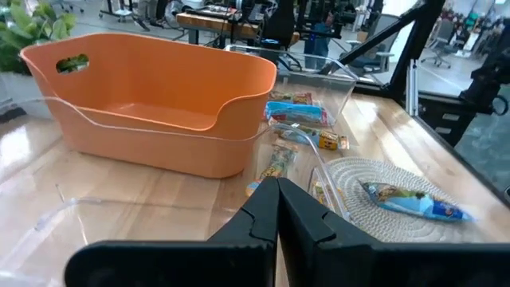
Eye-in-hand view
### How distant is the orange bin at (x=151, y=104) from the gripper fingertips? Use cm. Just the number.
41.0

